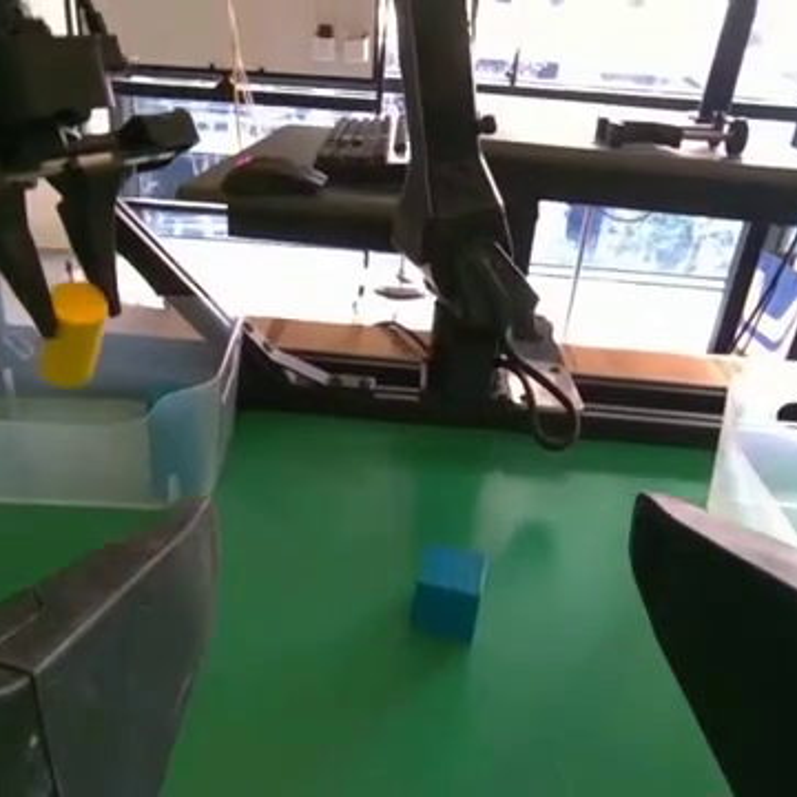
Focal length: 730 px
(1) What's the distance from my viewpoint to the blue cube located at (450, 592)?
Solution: ~12.8 in
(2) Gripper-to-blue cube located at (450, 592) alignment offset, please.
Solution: 1.0 in to the right / 5.5 in down
